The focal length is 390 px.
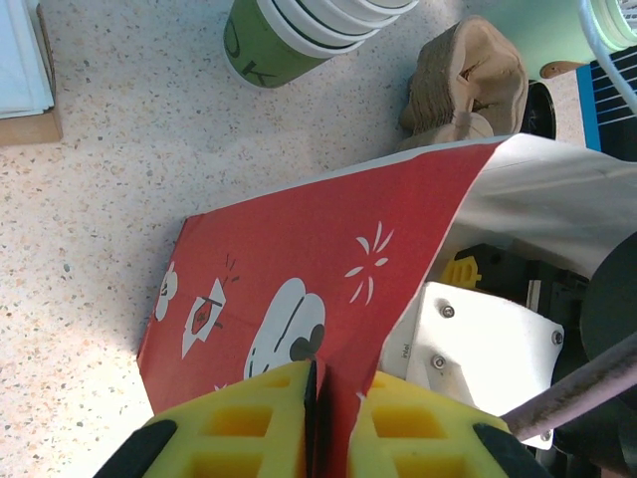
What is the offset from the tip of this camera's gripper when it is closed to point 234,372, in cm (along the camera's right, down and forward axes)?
(-2.9, 1.0, 3.5)

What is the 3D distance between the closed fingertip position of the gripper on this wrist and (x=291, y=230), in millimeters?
47

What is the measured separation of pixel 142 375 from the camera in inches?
9.73

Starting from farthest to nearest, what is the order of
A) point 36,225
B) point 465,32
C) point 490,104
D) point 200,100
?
point 490,104, point 465,32, point 200,100, point 36,225

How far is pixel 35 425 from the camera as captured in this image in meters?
0.246

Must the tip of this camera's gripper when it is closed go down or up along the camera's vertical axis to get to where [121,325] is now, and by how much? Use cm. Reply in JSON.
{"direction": "down", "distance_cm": 2.7}

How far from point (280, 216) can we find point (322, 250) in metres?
0.034

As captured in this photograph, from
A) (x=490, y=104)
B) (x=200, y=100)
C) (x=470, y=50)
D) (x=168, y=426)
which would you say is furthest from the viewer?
(x=490, y=104)

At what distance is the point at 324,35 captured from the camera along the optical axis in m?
0.223

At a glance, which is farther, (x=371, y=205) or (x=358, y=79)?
(x=358, y=79)

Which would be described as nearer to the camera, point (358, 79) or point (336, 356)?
point (336, 356)

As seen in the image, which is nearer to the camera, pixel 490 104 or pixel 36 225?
pixel 36 225

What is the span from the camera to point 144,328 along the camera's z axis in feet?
0.912

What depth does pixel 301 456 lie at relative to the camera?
0.060 meters

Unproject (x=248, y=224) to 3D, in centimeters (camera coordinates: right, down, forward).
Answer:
(-2.8, -0.6, 15.5)

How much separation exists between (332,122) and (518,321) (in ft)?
0.859

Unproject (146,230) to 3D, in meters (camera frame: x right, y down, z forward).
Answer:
(-0.126, -0.006, 0.283)

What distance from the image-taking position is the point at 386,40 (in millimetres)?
405

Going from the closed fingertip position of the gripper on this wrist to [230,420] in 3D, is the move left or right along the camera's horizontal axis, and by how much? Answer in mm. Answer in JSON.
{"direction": "left", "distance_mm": 17}

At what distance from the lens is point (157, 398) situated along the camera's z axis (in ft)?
0.662

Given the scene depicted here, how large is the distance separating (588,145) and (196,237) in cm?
66.2

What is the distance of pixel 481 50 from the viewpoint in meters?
0.363

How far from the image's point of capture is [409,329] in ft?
0.517

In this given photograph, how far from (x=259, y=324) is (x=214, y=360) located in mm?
37

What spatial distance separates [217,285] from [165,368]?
0.234 ft

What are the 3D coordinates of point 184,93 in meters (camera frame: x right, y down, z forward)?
(-0.104, -0.113, 0.299)
